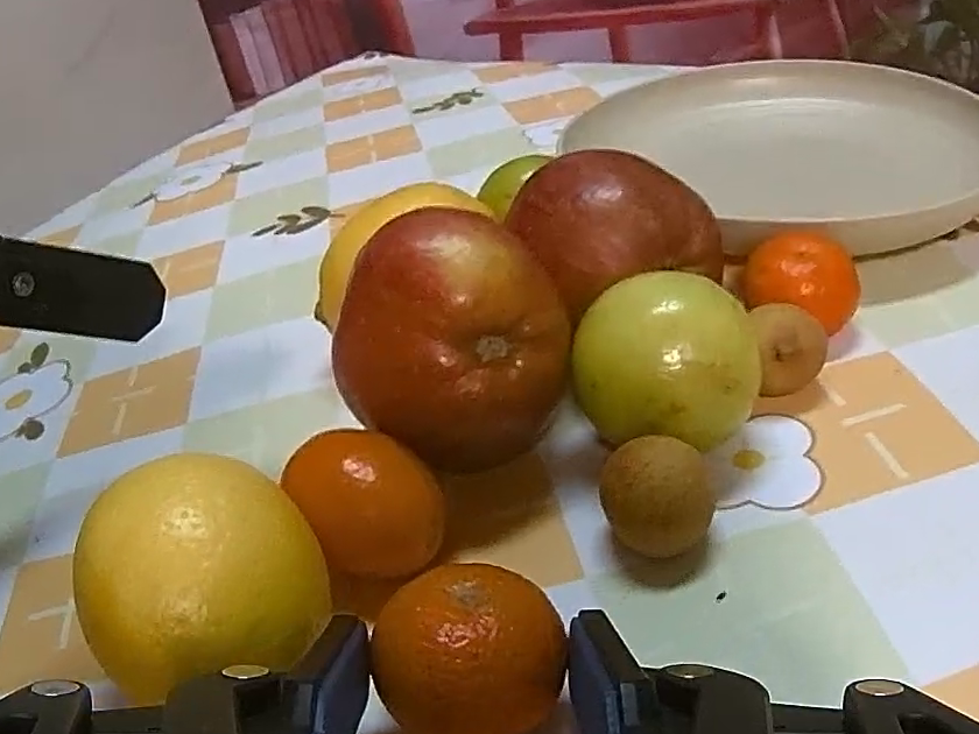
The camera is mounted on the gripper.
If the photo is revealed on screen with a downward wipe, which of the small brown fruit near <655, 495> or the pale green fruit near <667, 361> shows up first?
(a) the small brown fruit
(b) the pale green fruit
b
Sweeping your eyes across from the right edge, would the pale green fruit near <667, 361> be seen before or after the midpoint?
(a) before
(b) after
a
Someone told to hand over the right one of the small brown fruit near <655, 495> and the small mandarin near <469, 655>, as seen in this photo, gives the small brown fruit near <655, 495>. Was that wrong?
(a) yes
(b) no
b
